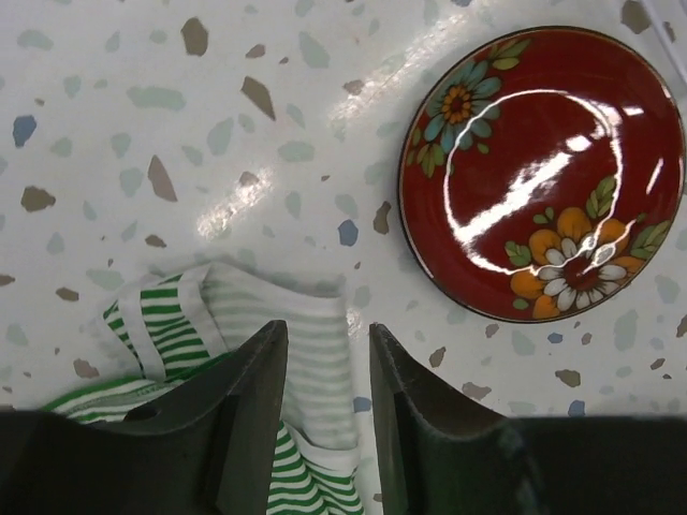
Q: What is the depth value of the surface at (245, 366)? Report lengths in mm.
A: 99mm.
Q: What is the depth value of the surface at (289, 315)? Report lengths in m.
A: 0.245m.
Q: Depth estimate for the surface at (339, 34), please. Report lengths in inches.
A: 8.9in.
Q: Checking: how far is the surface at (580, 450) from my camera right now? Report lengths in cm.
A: 3.2cm.
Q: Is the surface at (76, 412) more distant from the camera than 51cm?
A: Nope.
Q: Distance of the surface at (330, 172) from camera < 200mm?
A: Nope.
